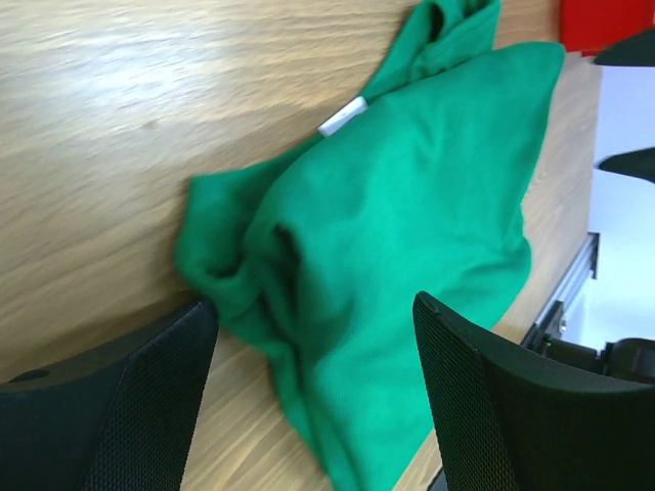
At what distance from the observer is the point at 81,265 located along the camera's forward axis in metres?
0.118

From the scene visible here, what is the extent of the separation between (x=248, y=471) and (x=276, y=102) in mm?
162

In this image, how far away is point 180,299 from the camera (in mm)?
143

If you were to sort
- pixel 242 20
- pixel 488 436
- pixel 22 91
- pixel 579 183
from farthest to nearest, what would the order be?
pixel 579 183 > pixel 242 20 > pixel 22 91 > pixel 488 436

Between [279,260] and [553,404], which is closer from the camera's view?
[553,404]

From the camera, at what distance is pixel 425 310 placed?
134 mm

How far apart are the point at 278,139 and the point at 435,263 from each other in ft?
0.374

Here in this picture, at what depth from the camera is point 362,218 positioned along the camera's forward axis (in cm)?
16.3

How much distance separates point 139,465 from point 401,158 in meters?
0.148

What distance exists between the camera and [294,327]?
15.7 centimetres

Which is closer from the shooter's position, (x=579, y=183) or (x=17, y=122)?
(x=17, y=122)

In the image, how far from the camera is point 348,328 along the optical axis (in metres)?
0.161

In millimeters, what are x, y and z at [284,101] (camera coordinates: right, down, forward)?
(-19, -60, 163)

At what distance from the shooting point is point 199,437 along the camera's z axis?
15.8cm

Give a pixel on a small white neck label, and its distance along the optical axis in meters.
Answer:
(342, 117), 0.186 meters

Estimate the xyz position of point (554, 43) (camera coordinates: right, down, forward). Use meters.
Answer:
(0.143, -0.133, 0.254)

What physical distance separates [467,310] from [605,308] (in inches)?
25.95

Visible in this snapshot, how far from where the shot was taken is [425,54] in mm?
212
